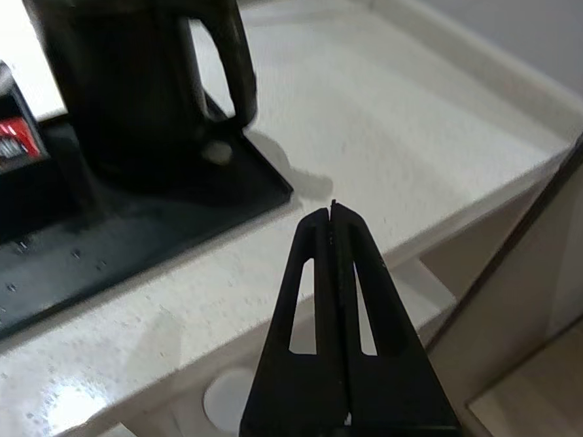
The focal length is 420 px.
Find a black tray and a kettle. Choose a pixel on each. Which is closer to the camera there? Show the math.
Black tray: pixel (86, 231), depth ≈ 38.5 cm
Kettle: pixel (115, 41), depth ≈ 30.8 cm
Depths: 30.8 < 38.5
Closer: kettle
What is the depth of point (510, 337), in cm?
77.9
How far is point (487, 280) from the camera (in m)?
0.759
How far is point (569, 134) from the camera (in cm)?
49.8
